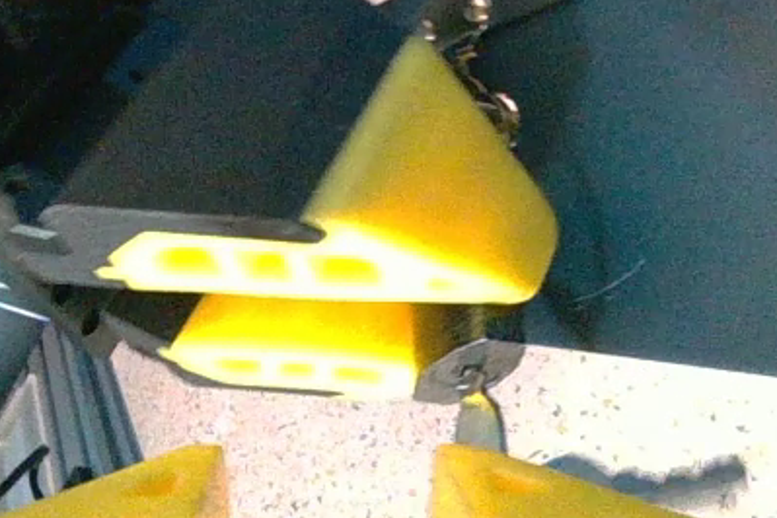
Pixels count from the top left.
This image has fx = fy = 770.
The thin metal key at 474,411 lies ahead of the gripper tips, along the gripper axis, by three centimetres.
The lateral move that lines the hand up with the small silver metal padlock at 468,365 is two centimetres to the right.
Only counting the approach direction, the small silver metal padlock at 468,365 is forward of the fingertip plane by three centimetres.
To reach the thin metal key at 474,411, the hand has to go right.
